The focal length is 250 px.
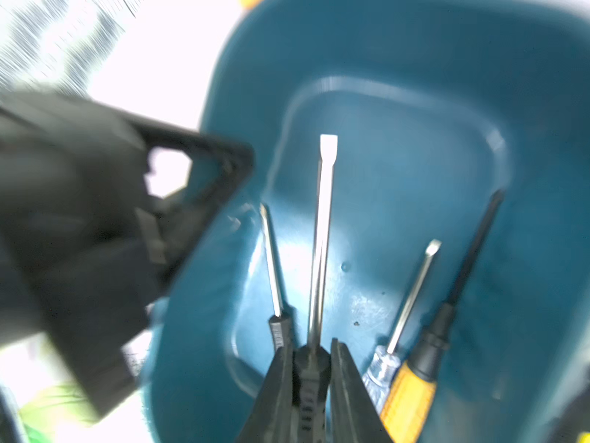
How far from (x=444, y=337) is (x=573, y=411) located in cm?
6.2

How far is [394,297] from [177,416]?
14.6 cm

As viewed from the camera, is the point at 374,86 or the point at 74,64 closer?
the point at 374,86

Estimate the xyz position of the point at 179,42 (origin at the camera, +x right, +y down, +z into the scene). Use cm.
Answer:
(-13.8, -20.0, 30.2)

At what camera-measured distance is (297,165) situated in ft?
0.568

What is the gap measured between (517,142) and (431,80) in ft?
0.182

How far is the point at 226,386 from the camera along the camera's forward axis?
0.587 ft

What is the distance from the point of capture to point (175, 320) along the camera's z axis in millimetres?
149

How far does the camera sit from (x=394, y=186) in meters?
0.154

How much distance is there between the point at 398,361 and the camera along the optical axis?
5.96 inches

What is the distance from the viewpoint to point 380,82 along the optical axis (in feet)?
0.494

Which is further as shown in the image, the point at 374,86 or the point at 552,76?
the point at 374,86

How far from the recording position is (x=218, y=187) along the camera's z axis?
0.127 meters

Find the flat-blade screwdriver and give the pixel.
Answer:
[323, 230]

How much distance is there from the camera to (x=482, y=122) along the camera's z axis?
0.443 ft

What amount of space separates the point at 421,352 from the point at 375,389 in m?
0.037

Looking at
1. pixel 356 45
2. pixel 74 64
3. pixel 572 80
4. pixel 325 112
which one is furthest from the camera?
pixel 74 64

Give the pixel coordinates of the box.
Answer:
(551,96)

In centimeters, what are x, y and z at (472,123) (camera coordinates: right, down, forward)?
(10.3, -5.3, 13.7)
